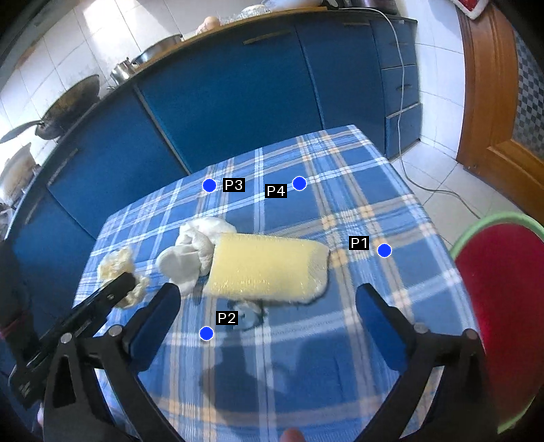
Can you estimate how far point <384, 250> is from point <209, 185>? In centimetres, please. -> Around 24.8 cm, point to point.
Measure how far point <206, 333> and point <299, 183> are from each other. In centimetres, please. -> I'd say 18.2 cm.
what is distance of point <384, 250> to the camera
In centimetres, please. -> It's about 14.8 cm away.
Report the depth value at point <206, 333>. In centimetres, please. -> 15.4 cm, roughly.
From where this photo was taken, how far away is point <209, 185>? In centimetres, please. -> The depth is 29.9 cm.
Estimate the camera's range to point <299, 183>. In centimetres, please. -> Estimated at 23.3 cm.
